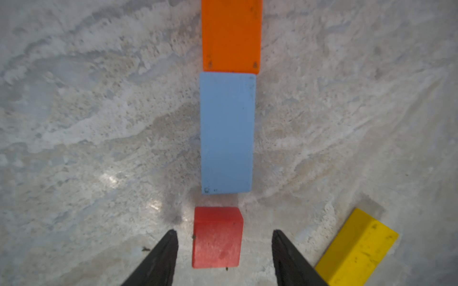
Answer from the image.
the small red block seen at (217, 247) how wide
(Unit: centimeters) Roughly is fine.
3 centimetres.

